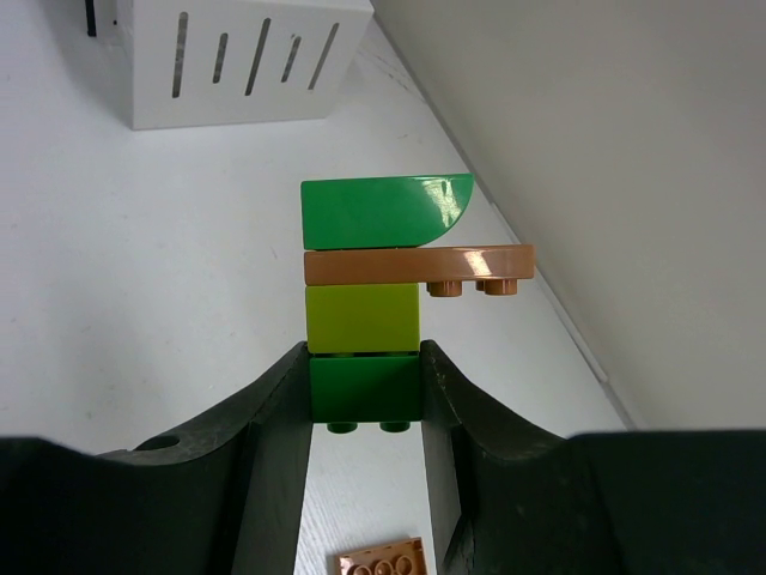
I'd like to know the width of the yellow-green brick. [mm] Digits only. 19
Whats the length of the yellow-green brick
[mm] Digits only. 31
